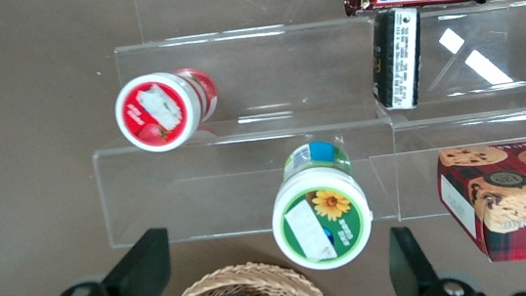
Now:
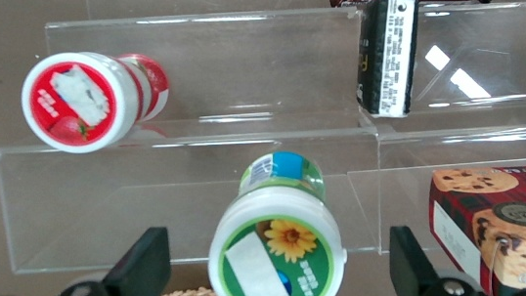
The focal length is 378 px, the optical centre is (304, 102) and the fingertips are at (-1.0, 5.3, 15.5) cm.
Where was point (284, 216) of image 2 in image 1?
[325, 187]
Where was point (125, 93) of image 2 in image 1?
[192, 103]
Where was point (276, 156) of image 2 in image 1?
[311, 146]
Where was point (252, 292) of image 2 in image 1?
[305, 243]
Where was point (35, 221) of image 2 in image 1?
[126, 207]
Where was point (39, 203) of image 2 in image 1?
[126, 193]
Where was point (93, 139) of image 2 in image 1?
[170, 140]
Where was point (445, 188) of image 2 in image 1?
[448, 163]
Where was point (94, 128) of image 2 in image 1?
[171, 131]
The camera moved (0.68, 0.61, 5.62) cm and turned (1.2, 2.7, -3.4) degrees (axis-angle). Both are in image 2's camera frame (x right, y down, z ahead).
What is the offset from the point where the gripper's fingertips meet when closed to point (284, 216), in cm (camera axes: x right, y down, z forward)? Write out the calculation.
In image 1: (325, 187)
Lens distortion: small
With the camera's turn undone = (325, 187) rotated by (-1.2, -2.7, 3.4) degrees = (302, 196)
Shift in y = 196 - 216 = -20 px
Pixels from centre = 196 - 102 = 94 px
Depth = (focal length × move down - pixels from centre × move ahead) / shift = (378 × 0.61 - 94 × 5.62) / (-20) = (230.58 - 528.28) / (-20) = -297.7 / (-20) = 14.9 cm
Right of the camera = (x - centre x) × depth / focal length = (284 - 304) × 14.9 / 378 = -0.8 cm
Down from the camera = (y - centre y) × depth / focal length = (216 - 102) × 14.9 / 378 = 4.5 cm
Offset = (right, down, depth) - fingertips = (-0.8, 4.5, 14.9) - (-1.0, 5.3, 15.5) = (0.2, -0.8, -0.6) cm
If I closed now, would that point be between the fingertips? yes
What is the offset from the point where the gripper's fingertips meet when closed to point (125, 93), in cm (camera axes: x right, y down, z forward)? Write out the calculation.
In image 1: (192, 103)
Lens distortion: small
With the camera's turn undone = (192, 103) rotated by (-1.2, -2.7, 3.4) degrees = (172, 104)
Shift in x = 172 - 125 = 47 px
Pixels from centre = 172 - 304 = -132 px
Depth = (focal length × move right - pixels from centre × move ahead) / shift = (378 × 0.68 - (-132) × 5.62) / 47 = (257.04 - (-741.84)) / 47 = 998.88 / 47 = 21.3 cm
Right of the camera = (x - centre x) × depth / focal length = (125 - 304) × 21.3 / 378 = -10.1 cm
Down from the camera = (y - centre y) × depth / focal length = (93 - 102) × 21.3 / 378 = -0.5 cm
Offset = (right, down, depth) - fingertips = (-10.1, -0.5, 21.3) - (-1.0, 5.3, 15.5) = (-9.1, -5.8, 5.8) cm
If I closed now, would that point be between the fingertips? no
